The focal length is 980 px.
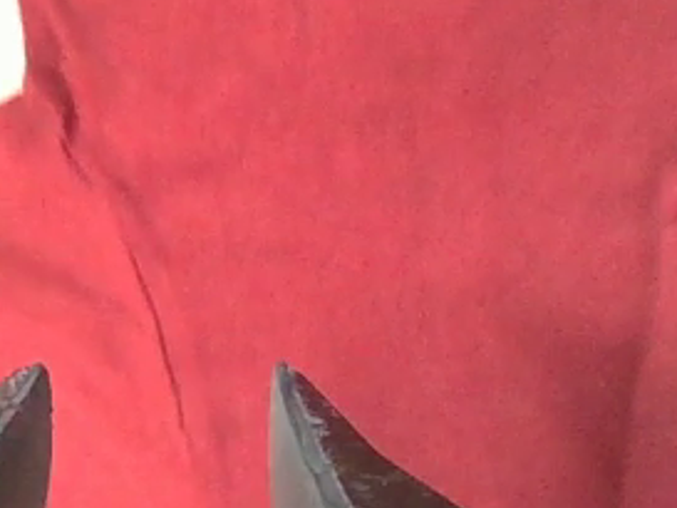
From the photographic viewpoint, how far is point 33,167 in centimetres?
26.2

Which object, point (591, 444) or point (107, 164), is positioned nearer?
point (591, 444)

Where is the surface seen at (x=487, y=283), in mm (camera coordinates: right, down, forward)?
(31, 6, 215)

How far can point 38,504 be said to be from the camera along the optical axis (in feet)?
0.442

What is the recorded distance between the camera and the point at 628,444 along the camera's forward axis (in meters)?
0.211

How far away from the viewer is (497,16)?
7.79 inches

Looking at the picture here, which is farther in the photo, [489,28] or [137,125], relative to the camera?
[137,125]

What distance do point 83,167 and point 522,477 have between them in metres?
0.134

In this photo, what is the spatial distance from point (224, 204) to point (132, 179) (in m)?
0.028

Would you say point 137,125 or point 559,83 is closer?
point 559,83

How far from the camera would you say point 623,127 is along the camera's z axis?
193 millimetres

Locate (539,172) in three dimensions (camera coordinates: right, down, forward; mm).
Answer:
(39, -16, 203)

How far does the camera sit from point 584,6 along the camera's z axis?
0.623 feet

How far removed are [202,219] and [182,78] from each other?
0.117 ft

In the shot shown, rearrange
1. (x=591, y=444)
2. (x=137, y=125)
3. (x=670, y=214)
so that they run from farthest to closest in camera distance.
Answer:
(x=137, y=125), (x=591, y=444), (x=670, y=214)

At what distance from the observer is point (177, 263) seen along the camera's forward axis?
0.252m

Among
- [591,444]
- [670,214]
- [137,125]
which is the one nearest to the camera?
[670,214]

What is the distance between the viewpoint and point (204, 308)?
9.97 inches

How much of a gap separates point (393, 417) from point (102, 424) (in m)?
0.097

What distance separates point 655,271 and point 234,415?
0.115 metres

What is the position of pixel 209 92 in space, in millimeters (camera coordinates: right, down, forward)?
(-31, -39, 233)

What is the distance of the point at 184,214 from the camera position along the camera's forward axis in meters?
0.246

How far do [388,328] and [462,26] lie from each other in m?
0.070
